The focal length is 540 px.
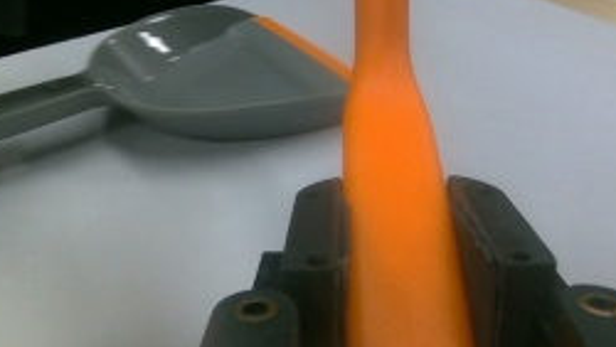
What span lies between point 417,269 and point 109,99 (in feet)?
0.862

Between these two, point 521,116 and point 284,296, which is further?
point 521,116

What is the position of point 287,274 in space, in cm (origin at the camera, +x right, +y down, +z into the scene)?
(-0.3, 1.4, 7.6)

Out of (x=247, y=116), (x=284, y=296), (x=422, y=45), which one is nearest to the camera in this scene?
(x=284, y=296)

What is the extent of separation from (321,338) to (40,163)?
0.949 ft

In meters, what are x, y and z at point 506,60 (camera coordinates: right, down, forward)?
(0.130, -0.074, 0.342)

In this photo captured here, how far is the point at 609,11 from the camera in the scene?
1.390 ft

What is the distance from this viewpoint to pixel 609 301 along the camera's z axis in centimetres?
6.6

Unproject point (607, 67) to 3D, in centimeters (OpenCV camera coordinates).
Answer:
(18.4, -6.5, 31.8)

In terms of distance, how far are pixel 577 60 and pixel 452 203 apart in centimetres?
28.7

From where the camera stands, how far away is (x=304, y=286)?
75 millimetres

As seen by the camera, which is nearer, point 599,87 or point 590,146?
point 590,146

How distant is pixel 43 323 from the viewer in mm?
221

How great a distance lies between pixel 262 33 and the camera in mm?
409

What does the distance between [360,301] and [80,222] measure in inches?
8.72

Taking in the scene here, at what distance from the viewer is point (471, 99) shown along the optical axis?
0.310 meters

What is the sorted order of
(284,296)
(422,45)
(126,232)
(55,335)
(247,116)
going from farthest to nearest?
1. (422,45)
2. (247,116)
3. (126,232)
4. (55,335)
5. (284,296)

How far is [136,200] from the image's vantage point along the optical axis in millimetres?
277

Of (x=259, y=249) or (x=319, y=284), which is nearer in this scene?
(x=319, y=284)

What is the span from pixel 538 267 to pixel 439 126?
0.230 meters

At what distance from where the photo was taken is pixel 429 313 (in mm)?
79

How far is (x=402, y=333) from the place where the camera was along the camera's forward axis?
0.254 feet

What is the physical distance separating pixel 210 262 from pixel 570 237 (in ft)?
0.501
